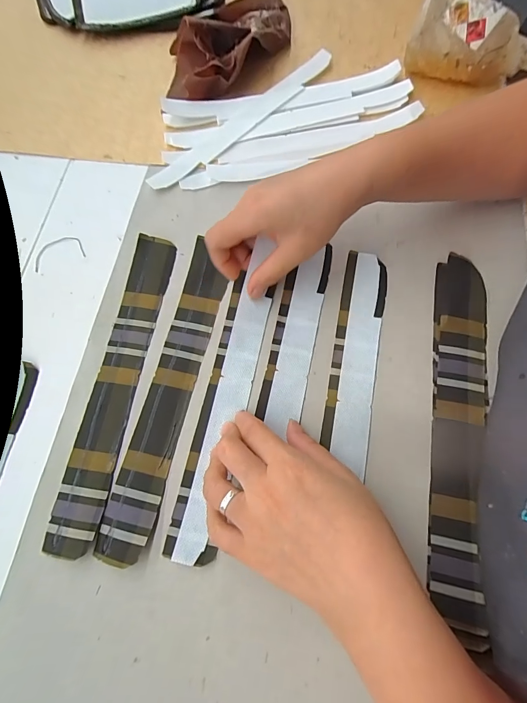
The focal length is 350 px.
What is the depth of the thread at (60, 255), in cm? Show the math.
Opposite edges: (33, 266), (85, 252)
Physical size ≈ 5.1 cm
Apparent size = √((85 - 33)² + (266 - 252)²) = 54 px
Distance from the camera = focal length · physical size / apparent size = 350 · 5.1 / 54 = 33.1 cm
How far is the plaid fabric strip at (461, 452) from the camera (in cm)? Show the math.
Opposite edges: (459, 255), (456, 636)
Physical size ≈ 27.7 cm
Apparent size = √((459 - 456)² + (636 - 255)²) = 381 px
Distance from the camera = focal length · physical size / apparent size = 350 · 27.7 / 381 = 25.4 cm
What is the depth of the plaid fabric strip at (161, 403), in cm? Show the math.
Opposite edges: (213, 266), (115, 564)
Physical size ≈ 24.9 cm
Apparent size = √((213 - 115)² + (564 - 266)²) = 314 px
Distance from the camera = focal length · physical size / apparent size = 350 · 24.9 / 314 = 27.8 cm
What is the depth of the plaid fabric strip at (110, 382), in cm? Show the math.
Opposite edges: (164, 240), (63, 557)
Physical size ≈ 26.7 cm
Apparent size = √((164 - 63)² + (557 - 240)²) = 333 px
Distance from the camera = focal length · physical size / apparent size = 350 · 26.7 / 333 = 28.1 cm
